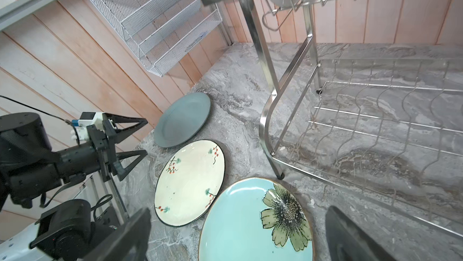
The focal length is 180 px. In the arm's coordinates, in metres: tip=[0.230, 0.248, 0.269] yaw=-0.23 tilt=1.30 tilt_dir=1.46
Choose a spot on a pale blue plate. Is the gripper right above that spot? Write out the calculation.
Pale blue plate: pixel (243, 234)
Going straight down, the gripper lands: below the picture
Offset right in the picture ≈ -0.101 m
Offset up in the picture ≈ 0.063 m
Picture right, in the arm's axes = (cos(yaw), sin(yaw)) = (cos(-0.23), sin(-0.23)) = (0.974, -0.228)
Picture up, in the arm's axes = (-sin(yaw), cos(yaw)) = (0.228, 0.974)
Move = offset right × picture right + offset up × picture up = -0.101 × (0.974, -0.228) + 0.063 × (0.228, 0.974) = (-0.084, 0.084) m
New position = tip + move = (0.230, 0.248) + (-0.084, 0.084) = (0.146, 0.332) m
Distance to move = √((-0.084)² + 0.084²) = 0.119 m
Lined up (within 0.02 m)? 0.119 ≥ 0.02, so no
